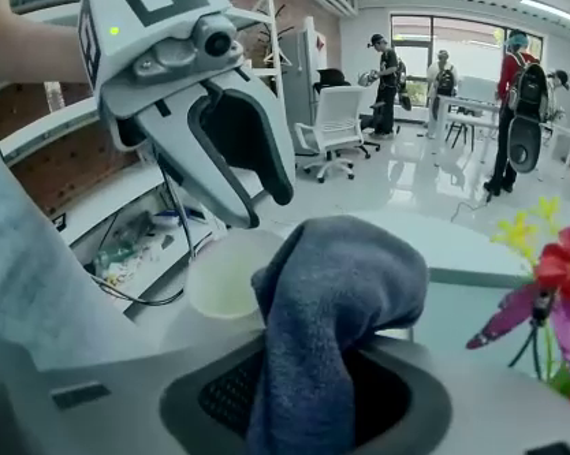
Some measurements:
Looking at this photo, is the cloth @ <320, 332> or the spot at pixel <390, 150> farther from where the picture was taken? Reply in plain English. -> From the camera's viewpoint, the farther of the cloth @ <320, 332> and the spot at pixel <390, 150> is the spot at pixel <390, 150>.
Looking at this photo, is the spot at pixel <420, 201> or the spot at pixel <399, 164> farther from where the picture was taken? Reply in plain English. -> From the camera's viewpoint, the farther of the spot at pixel <420, 201> and the spot at pixel <399, 164> is the spot at pixel <399, 164>.
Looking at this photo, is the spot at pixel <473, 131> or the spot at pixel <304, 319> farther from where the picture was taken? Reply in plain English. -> From the camera's viewpoint, the farther of the spot at pixel <473, 131> and the spot at pixel <304, 319> is the spot at pixel <473, 131>.
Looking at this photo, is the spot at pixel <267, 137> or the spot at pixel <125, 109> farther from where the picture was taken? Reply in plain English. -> From the camera's viewpoint, the farther of the spot at pixel <267, 137> and the spot at pixel <125, 109> is the spot at pixel <267, 137>.
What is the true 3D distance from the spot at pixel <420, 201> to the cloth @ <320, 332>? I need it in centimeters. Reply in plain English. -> Taking depth into account, the spot at pixel <420, 201> and the cloth @ <320, 332> are 176.1 centimeters apart.
